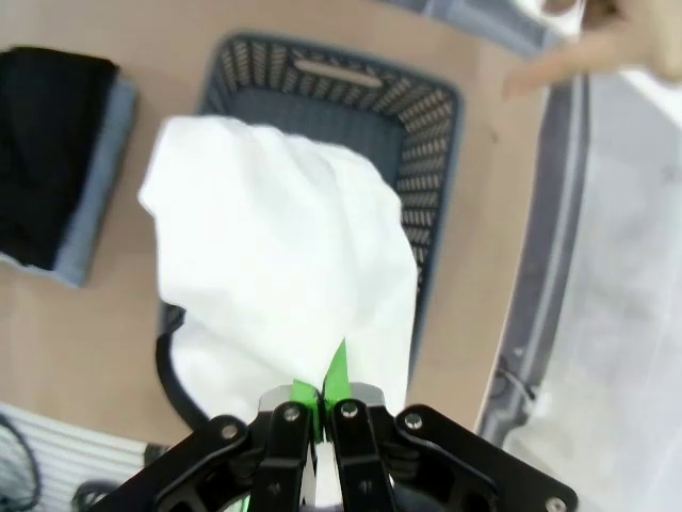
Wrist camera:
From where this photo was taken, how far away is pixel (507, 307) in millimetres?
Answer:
The distance from the camera to pixel (507, 307) is 497 mm.
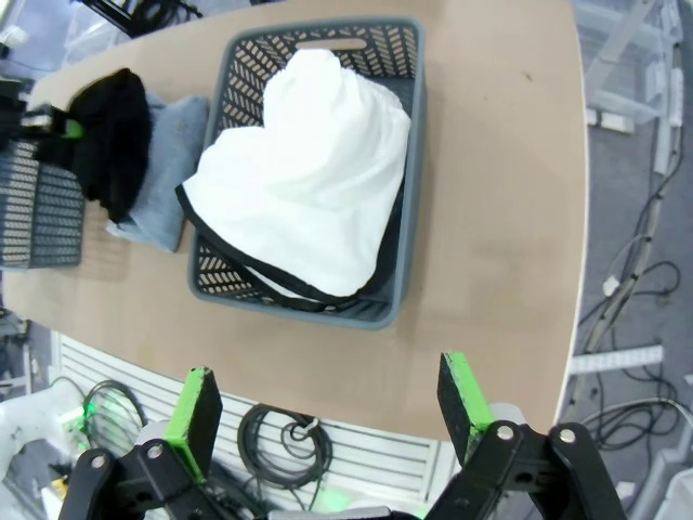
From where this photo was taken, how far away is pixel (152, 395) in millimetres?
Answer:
The distance from the camera to pixel (152, 395) is 744 mm.
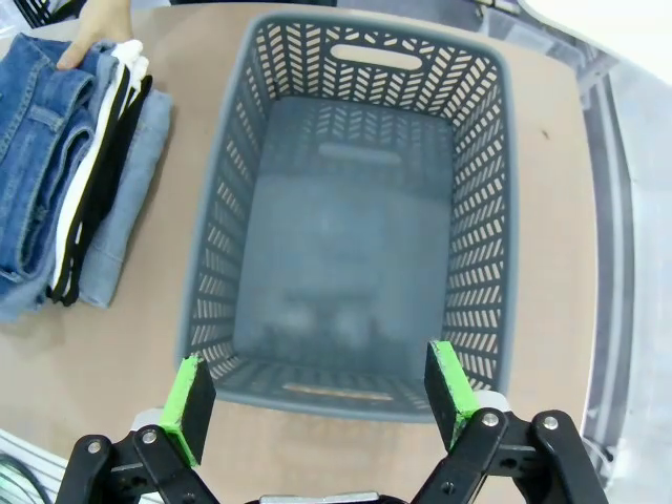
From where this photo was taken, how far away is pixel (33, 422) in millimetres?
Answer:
The distance from the camera to pixel (33, 422) is 320 mm.
